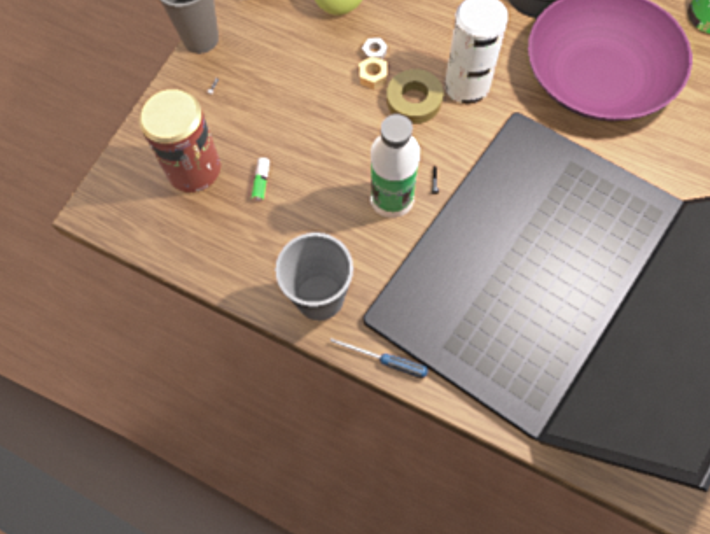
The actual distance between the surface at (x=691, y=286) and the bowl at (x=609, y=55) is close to 33.2 cm.
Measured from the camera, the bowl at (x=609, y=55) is 91.1 cm away.
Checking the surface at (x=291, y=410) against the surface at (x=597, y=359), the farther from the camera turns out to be the surface at (x=291, y=410).
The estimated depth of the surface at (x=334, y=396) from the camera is 141.4 cm.
